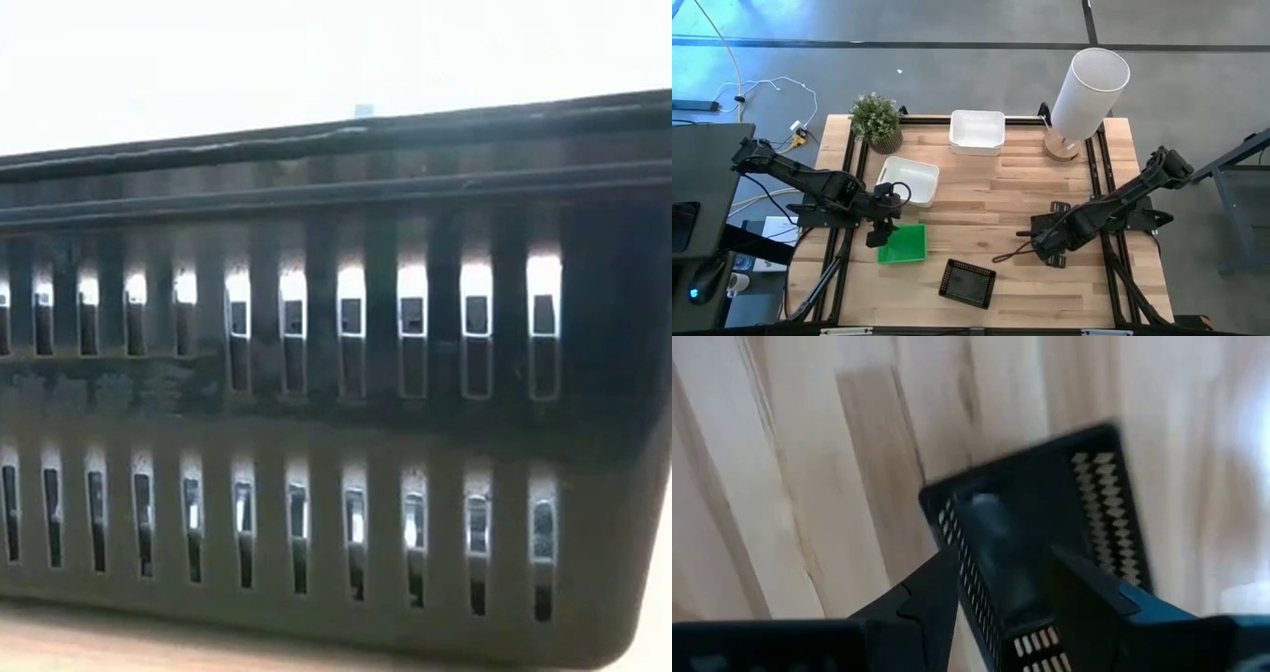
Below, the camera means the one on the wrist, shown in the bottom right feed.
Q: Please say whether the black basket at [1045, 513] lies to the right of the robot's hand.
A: Yes.
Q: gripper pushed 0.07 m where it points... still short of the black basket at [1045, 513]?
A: Yes.
